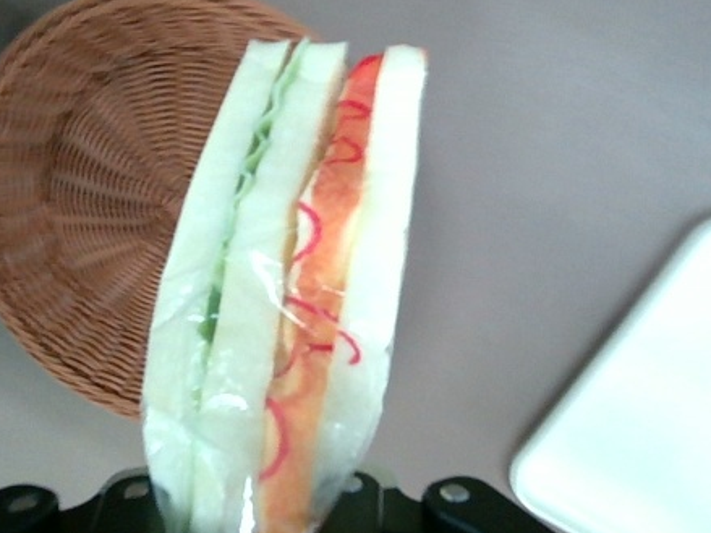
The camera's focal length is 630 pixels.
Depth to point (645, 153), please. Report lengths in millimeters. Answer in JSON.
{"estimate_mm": 410}
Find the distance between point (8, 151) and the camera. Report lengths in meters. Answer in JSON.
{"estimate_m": 0.411}
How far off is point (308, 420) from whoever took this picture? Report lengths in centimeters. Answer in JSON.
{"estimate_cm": 11.4}
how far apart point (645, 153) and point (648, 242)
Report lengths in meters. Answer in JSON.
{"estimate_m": 0.061}
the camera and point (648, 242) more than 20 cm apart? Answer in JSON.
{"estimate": true}
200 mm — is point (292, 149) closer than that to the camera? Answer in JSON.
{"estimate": true}
